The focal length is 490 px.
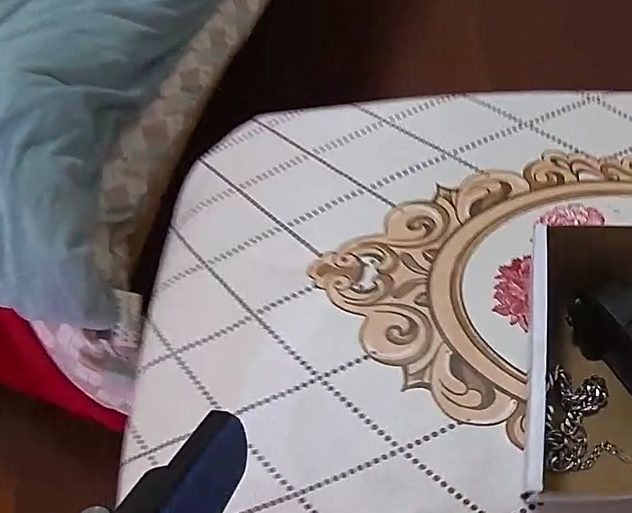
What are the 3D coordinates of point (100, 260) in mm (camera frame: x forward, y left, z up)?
(431, 204, -2)

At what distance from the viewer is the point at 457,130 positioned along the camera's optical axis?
0.347m

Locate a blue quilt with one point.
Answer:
(39, 64)

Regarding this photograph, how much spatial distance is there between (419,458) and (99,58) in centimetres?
43.1

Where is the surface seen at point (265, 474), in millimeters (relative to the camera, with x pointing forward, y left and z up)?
(257, 33, -120)

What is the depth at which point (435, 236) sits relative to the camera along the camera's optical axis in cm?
30.3

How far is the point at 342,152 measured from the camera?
1.210 feet

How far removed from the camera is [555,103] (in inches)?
13.15

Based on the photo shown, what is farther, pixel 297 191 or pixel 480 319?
pixel 297 191

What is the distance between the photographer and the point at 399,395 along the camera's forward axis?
257 mm

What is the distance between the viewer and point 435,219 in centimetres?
31.1

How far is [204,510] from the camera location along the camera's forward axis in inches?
3.56

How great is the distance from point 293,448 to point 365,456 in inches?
1.62

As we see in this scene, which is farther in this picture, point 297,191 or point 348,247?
point 297,191

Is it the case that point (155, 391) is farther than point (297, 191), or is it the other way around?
point (297, 191)

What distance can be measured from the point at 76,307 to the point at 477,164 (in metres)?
0.332

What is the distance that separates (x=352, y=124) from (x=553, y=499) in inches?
12.23

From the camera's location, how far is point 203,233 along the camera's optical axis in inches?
14.58
